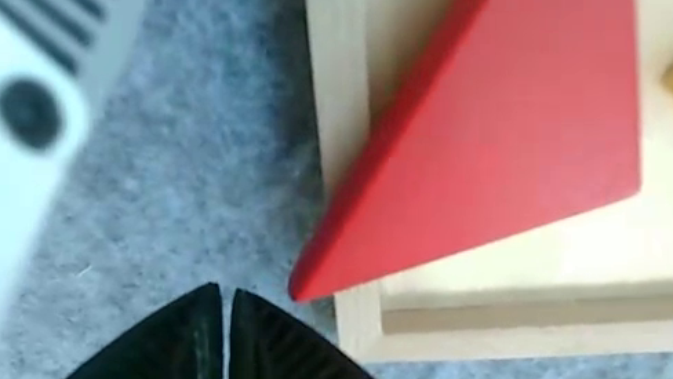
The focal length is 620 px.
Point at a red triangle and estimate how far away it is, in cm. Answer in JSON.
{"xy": [508, 135], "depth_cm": 11.1}
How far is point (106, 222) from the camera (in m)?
0.14
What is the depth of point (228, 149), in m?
0.13
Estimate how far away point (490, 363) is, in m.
0.15
